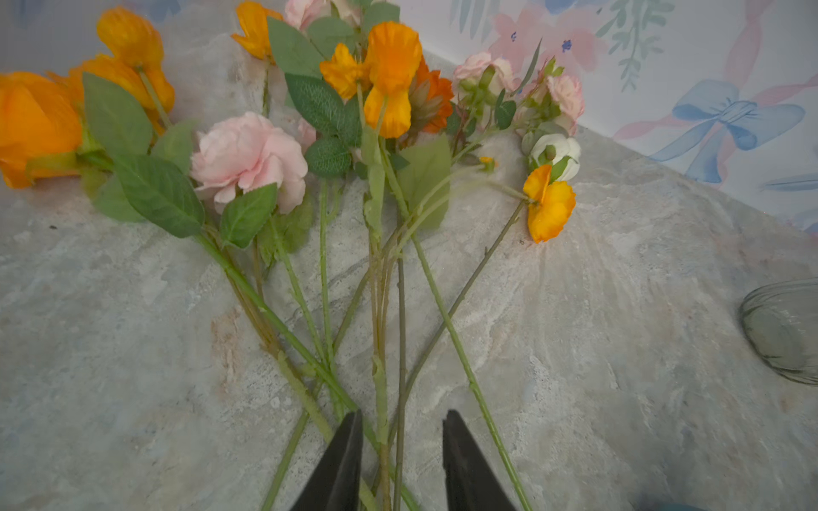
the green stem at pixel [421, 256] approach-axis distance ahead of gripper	16 centimeters
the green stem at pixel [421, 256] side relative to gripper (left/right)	right
